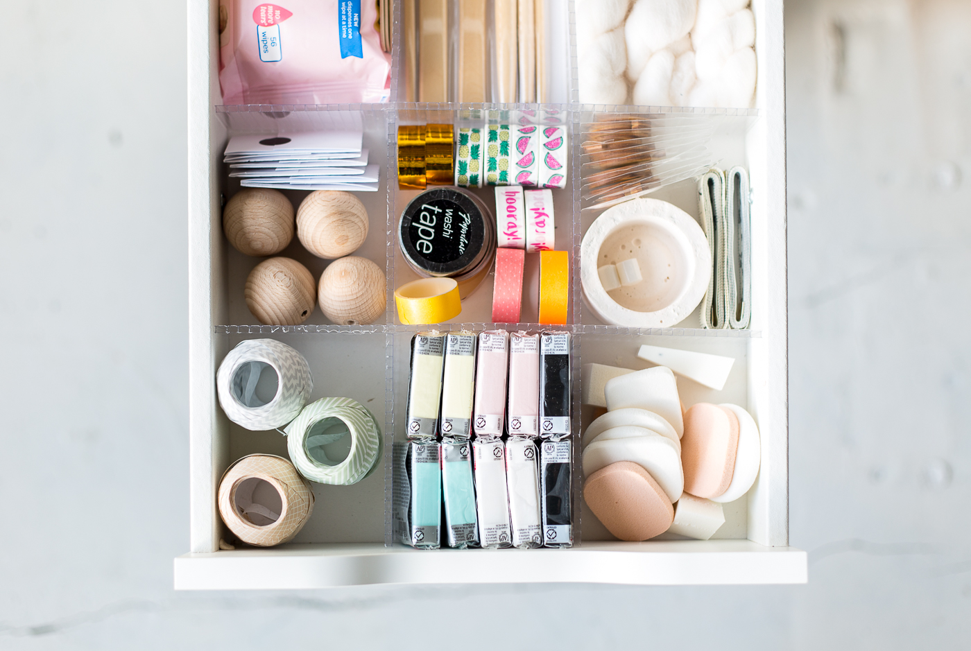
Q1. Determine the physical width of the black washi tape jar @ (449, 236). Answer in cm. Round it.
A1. 5 cm

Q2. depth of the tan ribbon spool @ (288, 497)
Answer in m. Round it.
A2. 0.36 m

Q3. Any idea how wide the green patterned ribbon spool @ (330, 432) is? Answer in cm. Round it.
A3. 5 cm

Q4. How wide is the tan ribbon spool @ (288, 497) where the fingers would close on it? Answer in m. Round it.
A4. 0.05 m

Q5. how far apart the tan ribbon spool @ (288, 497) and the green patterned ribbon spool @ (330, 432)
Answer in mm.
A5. 45 mm

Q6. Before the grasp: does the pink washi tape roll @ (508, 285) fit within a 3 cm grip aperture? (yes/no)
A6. yes

